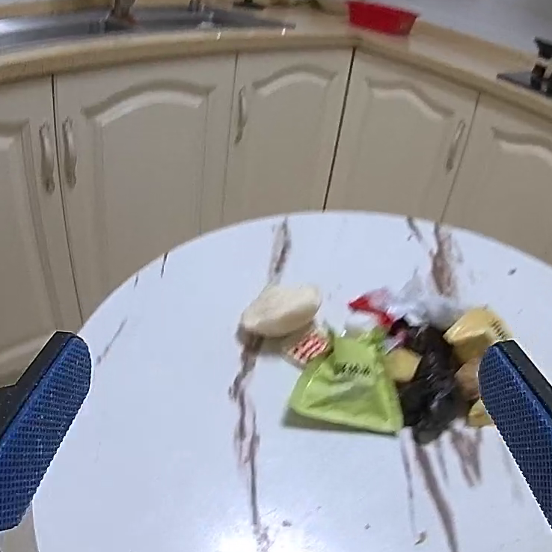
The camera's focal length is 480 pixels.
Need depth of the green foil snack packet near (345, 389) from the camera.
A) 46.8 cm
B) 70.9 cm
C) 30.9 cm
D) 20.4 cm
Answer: C
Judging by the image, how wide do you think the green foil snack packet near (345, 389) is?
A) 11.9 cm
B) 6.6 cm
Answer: B
